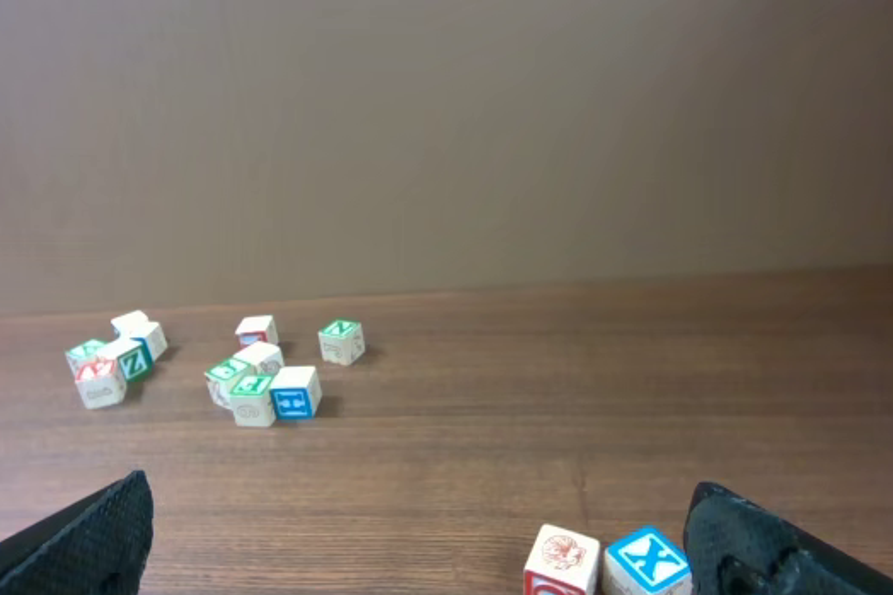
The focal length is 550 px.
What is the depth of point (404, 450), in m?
0.39
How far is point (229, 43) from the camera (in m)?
0.53
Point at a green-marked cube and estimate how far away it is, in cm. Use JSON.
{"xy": [232, 369], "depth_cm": 45.6}
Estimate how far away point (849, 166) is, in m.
0.55
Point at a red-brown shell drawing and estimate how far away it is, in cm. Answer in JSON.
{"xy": [563, 553], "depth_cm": 26.8}
